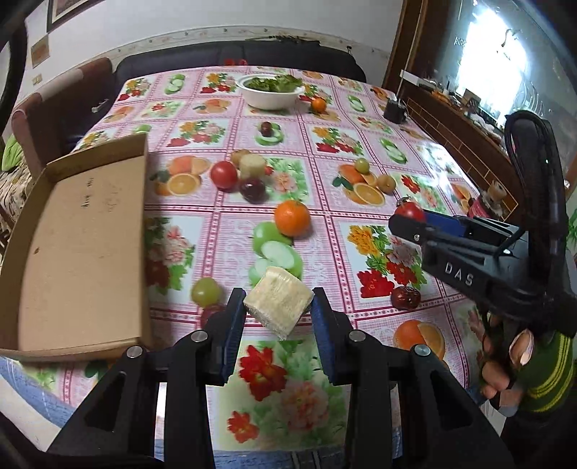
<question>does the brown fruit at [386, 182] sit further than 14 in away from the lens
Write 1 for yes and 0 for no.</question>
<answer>0</answer>
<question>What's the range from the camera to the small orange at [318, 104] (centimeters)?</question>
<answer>It's roughly 42.5 cm from the lens.</answer>
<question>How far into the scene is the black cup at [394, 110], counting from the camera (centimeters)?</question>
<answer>The black cup at [394, 110] sits about 47.2 cm away.</answer>
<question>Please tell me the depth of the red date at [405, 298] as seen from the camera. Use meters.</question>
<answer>Estimated at 0.172 m.</answer>
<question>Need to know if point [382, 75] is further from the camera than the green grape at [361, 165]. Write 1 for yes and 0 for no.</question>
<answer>1</answer>
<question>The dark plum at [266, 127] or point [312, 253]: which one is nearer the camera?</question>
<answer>It looks like point [312, 253] is nearer.</answer>
